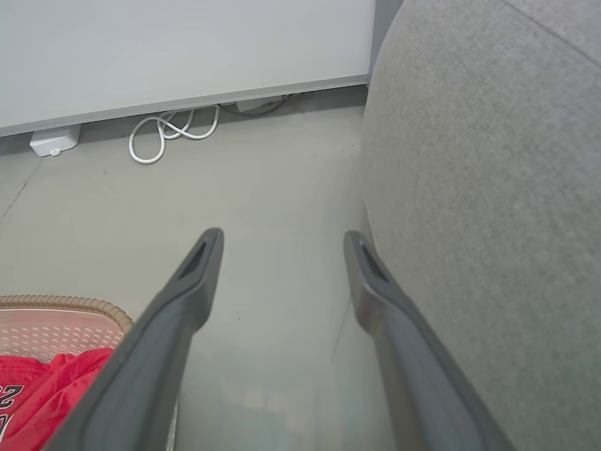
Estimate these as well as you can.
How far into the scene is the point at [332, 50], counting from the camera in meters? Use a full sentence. In camera coordinates, the point at [332, 50] has a depth of 0.560 m.
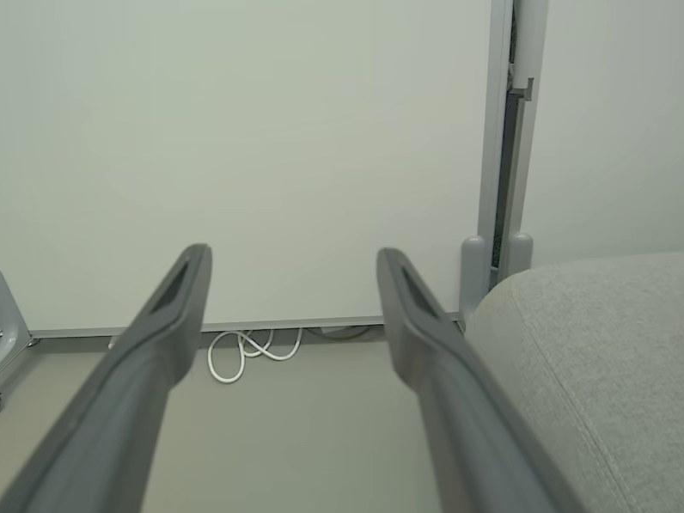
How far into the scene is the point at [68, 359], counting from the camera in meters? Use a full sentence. In camera coordinates, the point at [68, 359] has a depth of 0.910 m.
